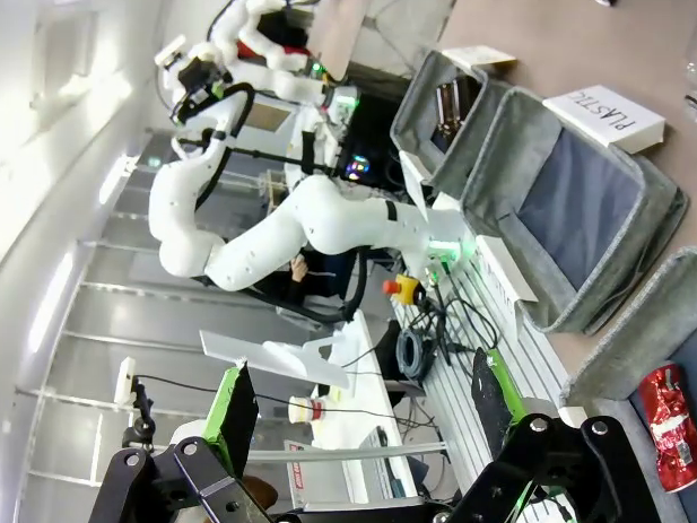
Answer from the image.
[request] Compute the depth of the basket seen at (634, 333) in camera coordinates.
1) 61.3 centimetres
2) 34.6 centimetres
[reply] 2) 34.6 centimetres
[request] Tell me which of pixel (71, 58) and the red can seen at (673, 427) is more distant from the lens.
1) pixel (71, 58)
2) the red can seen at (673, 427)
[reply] 1) pixel (71, 58)
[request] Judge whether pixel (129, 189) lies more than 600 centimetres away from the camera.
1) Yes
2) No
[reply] 2) No
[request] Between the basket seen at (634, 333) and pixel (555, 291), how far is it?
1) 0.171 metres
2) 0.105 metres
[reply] 1) 0.171 metres
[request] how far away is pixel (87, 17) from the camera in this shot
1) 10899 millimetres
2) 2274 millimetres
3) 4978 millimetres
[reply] 2) 2274 millimetres
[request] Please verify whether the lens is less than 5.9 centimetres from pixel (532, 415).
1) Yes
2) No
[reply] 2) No
